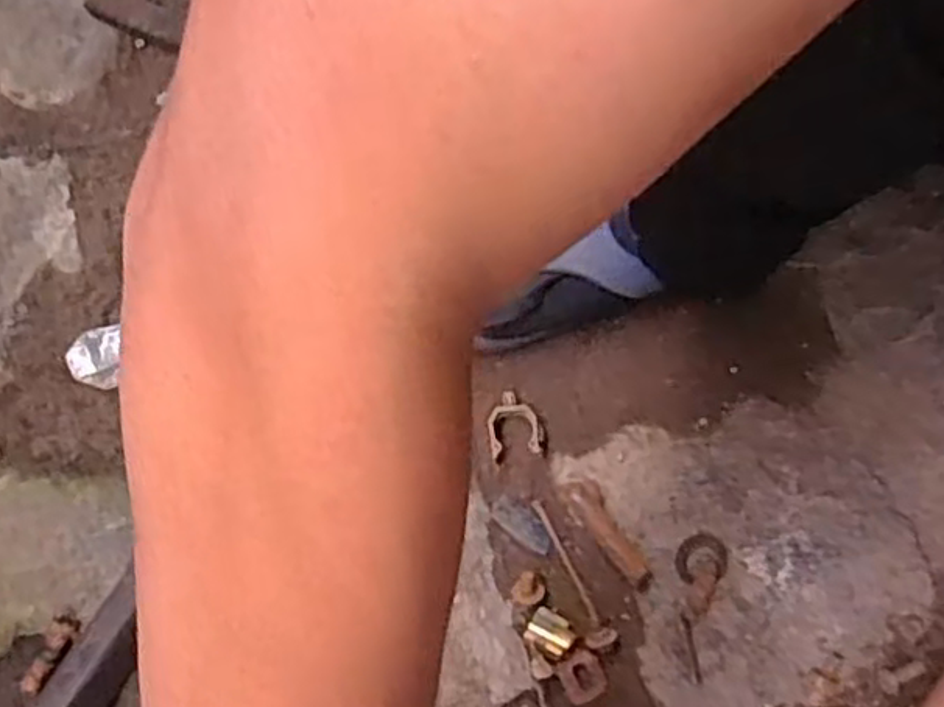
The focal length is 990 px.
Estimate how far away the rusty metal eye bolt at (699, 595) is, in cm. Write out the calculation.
Edge pixels: (699, 532), (699, 684)
Real size ≈ 8.1 cm
Apparent size = 684 - 532 = 152 px
Depth = focal length · real size / apparent size = 990 · 8.1 / 152 = 52.8 cm
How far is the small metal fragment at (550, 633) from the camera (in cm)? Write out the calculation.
Edge pixels: (529, 617), (572, 649)
Real size ≈ 2.8 cm
Apparent size = √((572 - 529)² + (649 - 617)²) = 54 px
Depth = focal length · real size / apparent size = 990 · 2.8 / 54 = 51.3 cm
